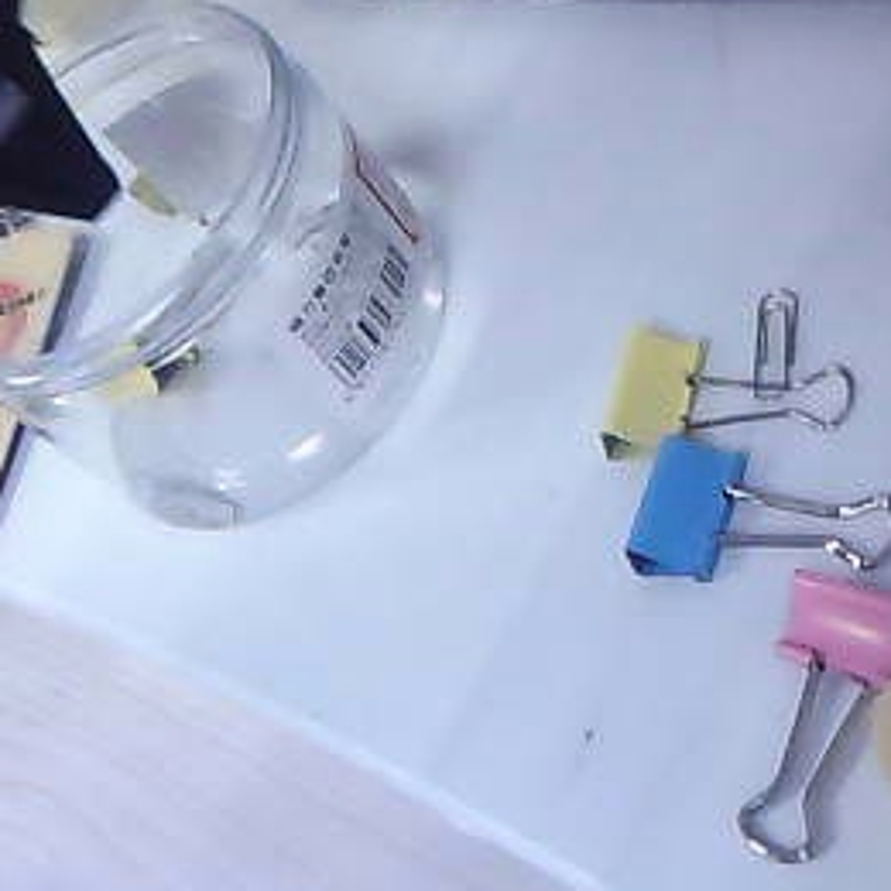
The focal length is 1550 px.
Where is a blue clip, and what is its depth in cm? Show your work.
Position in the image: (693, 484)
Opposite edges: (643, 499), (874, 564)
Span in the image = √((874 - 643)² + (564 - 499)²) = 240 px
True span ≈ 4.4 cm
Depth = focal length · true span / span in the image = 1550 · 4.4 / 240 = 28.4 cm
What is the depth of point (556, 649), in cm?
30.2
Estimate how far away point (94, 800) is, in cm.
42.5
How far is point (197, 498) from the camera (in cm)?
34.7
